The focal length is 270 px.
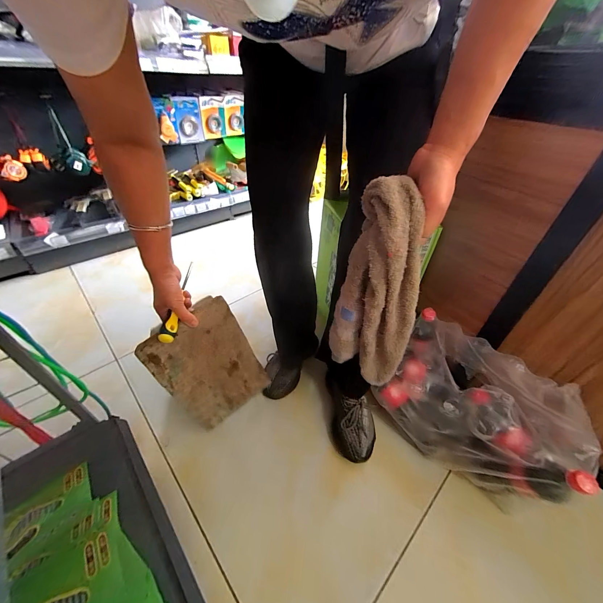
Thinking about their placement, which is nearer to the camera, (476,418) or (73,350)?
(476,418)

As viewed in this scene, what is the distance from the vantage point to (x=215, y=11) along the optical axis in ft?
0.680

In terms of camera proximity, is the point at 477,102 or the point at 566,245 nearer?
the point at 477,102

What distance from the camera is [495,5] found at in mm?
251

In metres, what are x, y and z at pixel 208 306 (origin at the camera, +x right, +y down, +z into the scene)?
(-0.189, 0.011, 0.547)

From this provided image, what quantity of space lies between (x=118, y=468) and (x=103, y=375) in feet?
1.371

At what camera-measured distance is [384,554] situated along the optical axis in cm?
47.7

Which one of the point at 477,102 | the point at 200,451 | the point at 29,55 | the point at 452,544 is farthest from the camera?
the point at 29,55

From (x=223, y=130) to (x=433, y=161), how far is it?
1641 millimetres

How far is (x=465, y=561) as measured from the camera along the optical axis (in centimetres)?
51.5

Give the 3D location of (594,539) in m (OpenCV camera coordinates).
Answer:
(0.564, 0.459, 0.518)

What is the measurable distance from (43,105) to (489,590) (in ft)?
6.309

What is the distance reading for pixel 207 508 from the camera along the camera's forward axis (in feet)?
1.972

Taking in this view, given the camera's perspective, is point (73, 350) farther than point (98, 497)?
Yes

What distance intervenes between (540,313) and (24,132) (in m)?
1.728

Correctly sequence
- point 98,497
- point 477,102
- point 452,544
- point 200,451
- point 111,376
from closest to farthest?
1. point 477,102
2. point 98,497
3. point 452,544
4. point 200,451
5. point 111,376

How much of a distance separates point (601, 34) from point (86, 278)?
1.512m

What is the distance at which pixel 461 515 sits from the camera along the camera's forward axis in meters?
0.568

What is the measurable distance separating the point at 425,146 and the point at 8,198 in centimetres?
164.4

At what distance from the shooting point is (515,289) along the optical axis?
0.563 metres

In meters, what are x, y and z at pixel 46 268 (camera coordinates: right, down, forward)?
(-1.055, -0.137, 1.111)

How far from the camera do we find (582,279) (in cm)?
48.1

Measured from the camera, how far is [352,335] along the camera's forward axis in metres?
0.423
